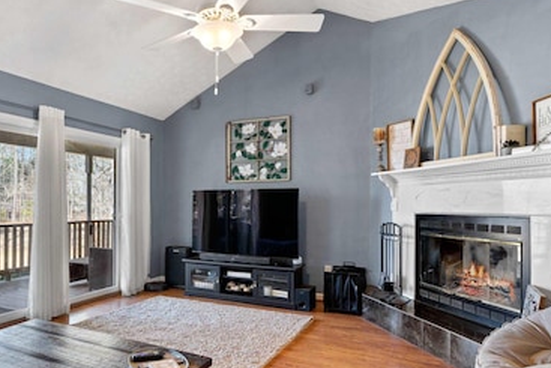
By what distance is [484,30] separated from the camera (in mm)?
3585

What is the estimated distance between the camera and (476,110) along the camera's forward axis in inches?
141

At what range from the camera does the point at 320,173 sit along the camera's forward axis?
16.4 feet

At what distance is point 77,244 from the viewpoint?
15.2ft

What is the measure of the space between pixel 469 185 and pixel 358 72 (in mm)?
1925

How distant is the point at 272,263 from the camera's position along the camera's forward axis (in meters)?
4.77

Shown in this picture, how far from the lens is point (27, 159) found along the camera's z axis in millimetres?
3775

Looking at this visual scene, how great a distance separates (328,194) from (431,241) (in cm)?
131

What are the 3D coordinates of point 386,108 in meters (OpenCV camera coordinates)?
(1.14, -0.80, 4.55)

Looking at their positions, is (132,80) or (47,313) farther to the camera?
(132,80)

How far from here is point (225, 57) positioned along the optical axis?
5.04m

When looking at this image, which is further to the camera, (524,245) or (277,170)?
(277,170)

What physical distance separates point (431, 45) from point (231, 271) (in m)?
3.16

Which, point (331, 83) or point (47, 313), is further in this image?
point (331, 83)

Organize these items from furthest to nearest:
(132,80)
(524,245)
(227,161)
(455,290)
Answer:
(227,161) → (132,80) → (455,290) → (524,245)

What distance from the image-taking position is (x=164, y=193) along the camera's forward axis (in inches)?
227

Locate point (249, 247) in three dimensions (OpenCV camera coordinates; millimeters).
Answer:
(-336, 757, 4860)

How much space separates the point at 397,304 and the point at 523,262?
1.09 metres

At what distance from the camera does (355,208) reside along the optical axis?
15.9 feet

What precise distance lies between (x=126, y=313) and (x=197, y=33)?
9.70 ft

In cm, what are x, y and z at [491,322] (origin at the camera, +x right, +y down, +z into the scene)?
(157, 103, 331)

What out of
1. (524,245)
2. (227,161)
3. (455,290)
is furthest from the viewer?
(227,161)

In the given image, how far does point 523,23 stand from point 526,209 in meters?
1.38
